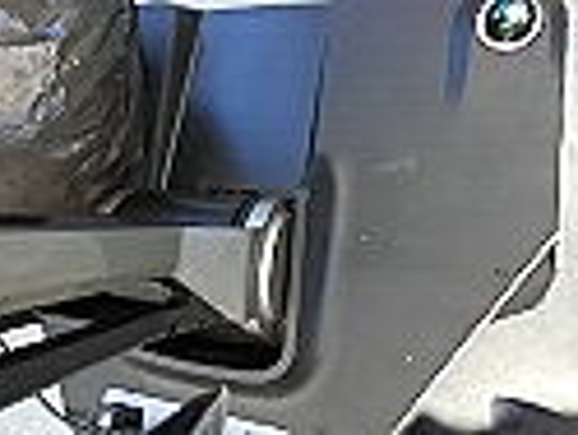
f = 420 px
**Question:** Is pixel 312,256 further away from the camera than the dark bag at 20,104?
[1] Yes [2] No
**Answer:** 1

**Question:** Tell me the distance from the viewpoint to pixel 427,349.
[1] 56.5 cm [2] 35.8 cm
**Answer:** 2

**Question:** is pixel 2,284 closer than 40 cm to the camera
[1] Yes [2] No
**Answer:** 1

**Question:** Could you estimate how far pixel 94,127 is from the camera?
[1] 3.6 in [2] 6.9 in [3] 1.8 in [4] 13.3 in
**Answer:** 4

